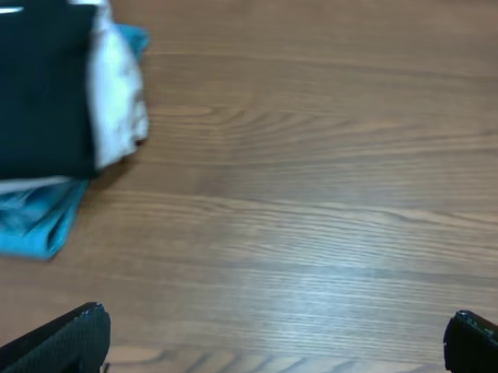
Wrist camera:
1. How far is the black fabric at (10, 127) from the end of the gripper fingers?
My estimate: 29.7 cm.
